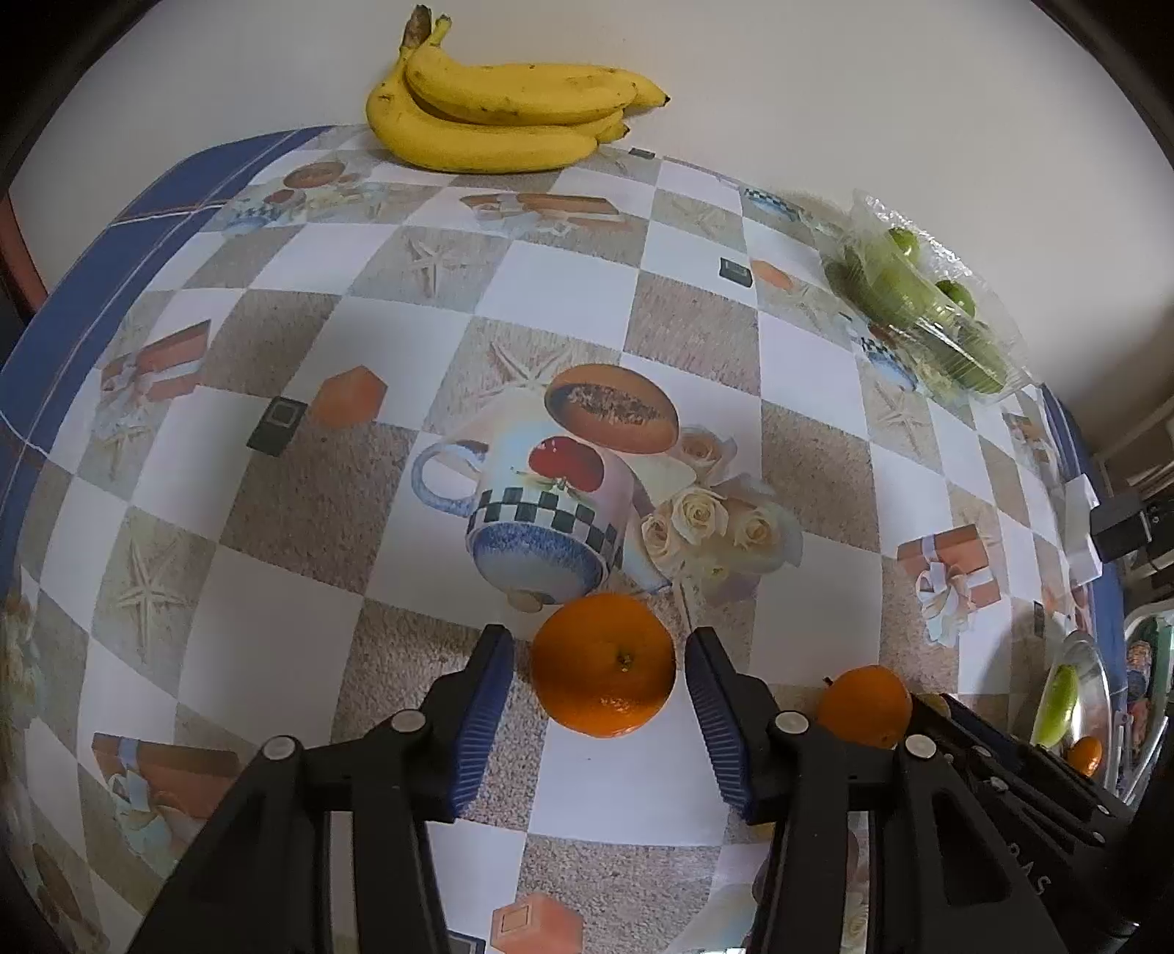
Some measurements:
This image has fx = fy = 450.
The orange width? A rough figure will do. Use a full sentence. In reality, the orange is 4 centimetres wide.
